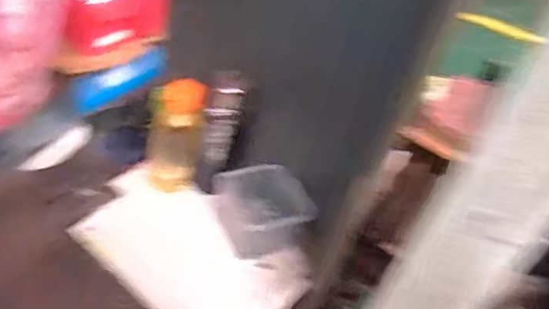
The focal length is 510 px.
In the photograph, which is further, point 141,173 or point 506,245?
point 141,173

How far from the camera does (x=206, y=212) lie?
85.0cm

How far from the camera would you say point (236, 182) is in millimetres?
857

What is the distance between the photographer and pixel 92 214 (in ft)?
2.676

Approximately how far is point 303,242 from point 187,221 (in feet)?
0.619

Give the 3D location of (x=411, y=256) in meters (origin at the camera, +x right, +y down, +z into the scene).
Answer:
(0.110, 0.085, 0.463)

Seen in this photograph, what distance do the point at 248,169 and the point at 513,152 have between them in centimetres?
52.3

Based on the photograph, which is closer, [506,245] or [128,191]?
[506,245]

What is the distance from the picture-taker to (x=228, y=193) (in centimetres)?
85.7

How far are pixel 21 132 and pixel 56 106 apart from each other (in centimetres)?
8.6

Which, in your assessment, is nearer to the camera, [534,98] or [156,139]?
[534,98]

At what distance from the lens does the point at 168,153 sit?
88.8 cm

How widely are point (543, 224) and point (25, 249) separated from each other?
2.299 feet

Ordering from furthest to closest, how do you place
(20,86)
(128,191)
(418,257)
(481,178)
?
(128,191) > (20,86) > (418,257) > (481,178)

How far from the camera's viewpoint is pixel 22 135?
2.754 ft

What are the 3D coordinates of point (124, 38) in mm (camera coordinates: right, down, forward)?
(-290, -223, 946)

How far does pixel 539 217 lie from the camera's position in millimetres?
398

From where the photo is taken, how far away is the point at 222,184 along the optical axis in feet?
2.819

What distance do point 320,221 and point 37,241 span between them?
45.6 cm

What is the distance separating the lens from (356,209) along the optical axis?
0.819 m

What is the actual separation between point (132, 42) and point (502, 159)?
0.759 metres

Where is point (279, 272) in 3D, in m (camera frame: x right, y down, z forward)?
(0.002, 0.180, 0.808)

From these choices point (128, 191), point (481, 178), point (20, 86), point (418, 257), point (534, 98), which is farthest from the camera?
point (128, 191)
